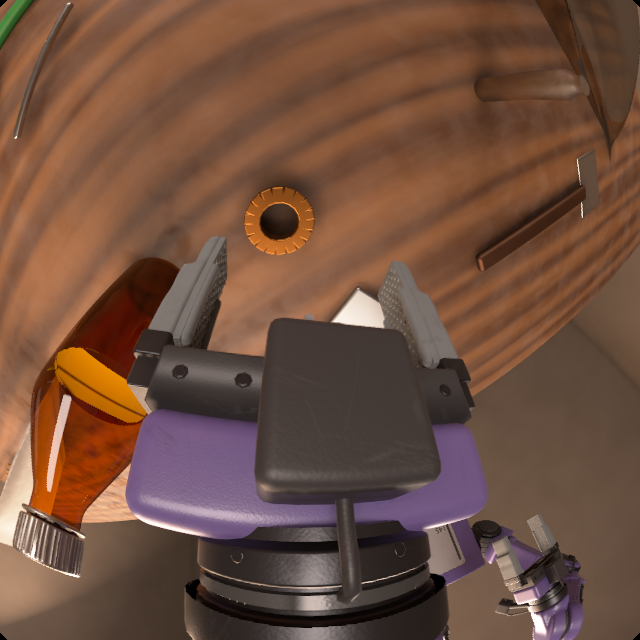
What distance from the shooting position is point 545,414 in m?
1.308

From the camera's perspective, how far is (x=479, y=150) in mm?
183

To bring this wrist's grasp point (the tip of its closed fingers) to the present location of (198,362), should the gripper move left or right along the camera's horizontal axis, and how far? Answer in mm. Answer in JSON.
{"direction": "left", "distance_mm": 26}

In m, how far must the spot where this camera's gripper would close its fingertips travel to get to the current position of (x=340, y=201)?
0.079

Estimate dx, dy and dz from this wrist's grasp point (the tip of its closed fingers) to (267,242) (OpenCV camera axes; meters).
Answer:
(-0.032, -0.027, 0.038)

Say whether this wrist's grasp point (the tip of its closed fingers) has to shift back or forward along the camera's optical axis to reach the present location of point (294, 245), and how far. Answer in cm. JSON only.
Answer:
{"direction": "forward", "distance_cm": 4.3}

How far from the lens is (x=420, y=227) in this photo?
0.722 ft

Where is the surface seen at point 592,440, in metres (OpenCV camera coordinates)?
(1.745, 0.771, 0.961)

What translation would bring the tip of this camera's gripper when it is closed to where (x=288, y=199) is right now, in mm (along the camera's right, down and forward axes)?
(-15, -55, 23)

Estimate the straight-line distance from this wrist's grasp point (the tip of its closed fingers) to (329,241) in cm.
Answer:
7.1

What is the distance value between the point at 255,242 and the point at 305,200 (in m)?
0.048

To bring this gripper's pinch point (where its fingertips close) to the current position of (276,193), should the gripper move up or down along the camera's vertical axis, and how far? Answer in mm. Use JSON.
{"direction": "up", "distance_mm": 58}

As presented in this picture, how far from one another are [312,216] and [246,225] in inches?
1.92

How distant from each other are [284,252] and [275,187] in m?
0.050

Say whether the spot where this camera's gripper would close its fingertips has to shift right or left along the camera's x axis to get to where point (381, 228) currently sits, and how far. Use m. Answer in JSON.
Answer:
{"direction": "right", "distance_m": 0.059}

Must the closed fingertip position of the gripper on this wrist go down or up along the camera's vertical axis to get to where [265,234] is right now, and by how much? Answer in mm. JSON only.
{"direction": "up", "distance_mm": 32}

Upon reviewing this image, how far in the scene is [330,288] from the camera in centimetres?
24.0

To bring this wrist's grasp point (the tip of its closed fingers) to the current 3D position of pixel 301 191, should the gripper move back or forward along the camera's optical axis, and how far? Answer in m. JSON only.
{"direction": "forward", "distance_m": 0.034}

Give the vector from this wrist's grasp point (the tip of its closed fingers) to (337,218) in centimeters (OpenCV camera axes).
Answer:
(2.1, -5.0, 5.0)

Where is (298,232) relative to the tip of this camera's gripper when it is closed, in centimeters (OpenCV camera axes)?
(-0.9, -3.4, 3.8)
